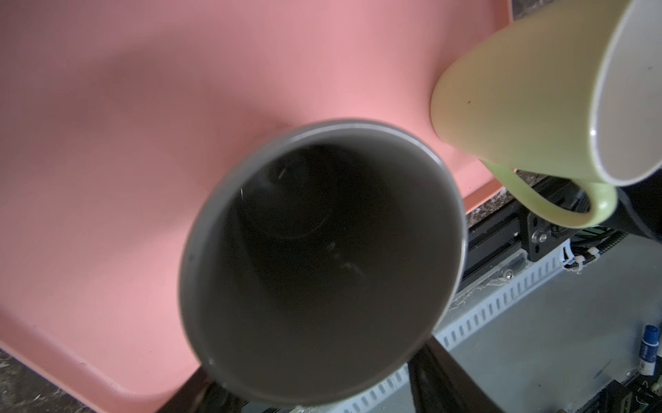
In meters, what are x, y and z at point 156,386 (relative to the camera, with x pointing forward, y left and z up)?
(0.178, 0.132, -0.129)

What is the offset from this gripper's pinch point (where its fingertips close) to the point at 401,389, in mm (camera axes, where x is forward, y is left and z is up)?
(172, -85, -145)

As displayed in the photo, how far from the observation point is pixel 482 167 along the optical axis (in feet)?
0.696

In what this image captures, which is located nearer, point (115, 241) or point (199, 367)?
point (199, 367)

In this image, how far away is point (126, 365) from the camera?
0.167 metres

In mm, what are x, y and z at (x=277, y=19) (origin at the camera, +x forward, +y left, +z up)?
(137, 30, 104)

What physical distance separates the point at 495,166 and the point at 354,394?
0.177 m

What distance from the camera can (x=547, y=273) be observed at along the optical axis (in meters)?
0.290

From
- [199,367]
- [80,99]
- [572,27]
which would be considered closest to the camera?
[199,367]

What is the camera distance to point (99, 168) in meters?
0.132

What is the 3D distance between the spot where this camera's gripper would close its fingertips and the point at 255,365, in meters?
0.034

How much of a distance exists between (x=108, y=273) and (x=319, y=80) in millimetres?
178

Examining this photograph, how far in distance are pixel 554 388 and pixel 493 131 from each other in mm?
500

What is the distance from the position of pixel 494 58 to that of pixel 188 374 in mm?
289

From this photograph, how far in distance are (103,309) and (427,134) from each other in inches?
10.17

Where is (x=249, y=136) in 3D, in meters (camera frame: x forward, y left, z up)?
(0.150, 0.051, 0.043)

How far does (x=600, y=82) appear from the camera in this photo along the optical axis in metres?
0.083

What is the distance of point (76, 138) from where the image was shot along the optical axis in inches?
4.93

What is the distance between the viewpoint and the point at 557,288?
0.306 metres

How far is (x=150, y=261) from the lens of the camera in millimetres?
153

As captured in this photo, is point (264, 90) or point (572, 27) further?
point (264, 90)

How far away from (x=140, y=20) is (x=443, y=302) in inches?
7.33

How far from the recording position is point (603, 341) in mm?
395

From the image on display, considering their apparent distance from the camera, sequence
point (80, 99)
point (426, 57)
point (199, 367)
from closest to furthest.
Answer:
point (199, 367)
point (80, 99)
point (426, 57)

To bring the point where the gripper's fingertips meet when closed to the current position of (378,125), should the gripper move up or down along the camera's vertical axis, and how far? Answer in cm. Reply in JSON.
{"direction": "up", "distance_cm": 6.9}

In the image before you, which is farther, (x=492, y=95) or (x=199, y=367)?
(x=492, y=95)

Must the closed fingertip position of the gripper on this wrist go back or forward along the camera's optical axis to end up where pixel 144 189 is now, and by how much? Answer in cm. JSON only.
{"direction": "forward", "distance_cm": 4.7}
